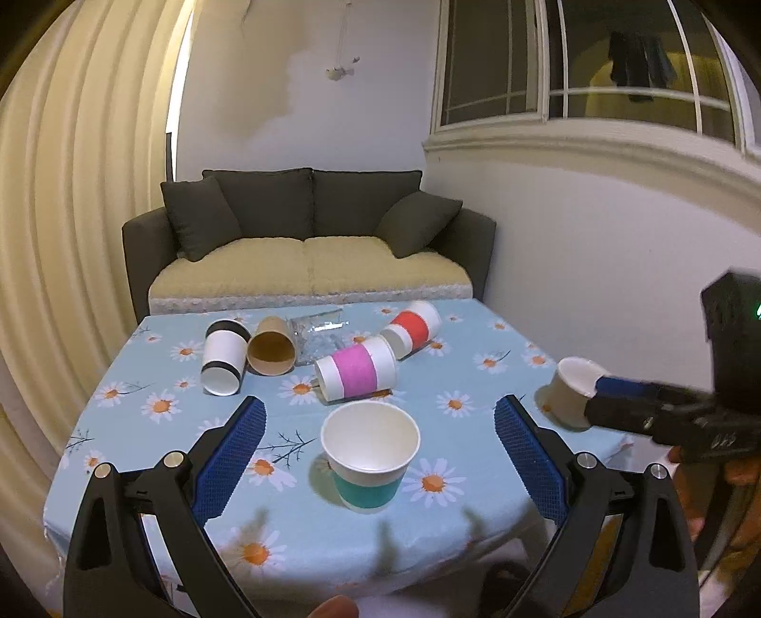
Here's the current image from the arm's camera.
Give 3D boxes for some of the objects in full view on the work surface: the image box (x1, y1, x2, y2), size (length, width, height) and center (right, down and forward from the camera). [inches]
- white teal paper cup: [321, 401, 420, 513]; [2.8, 2.7, 3.5]; [-0.4, 5.3, 8.8] in

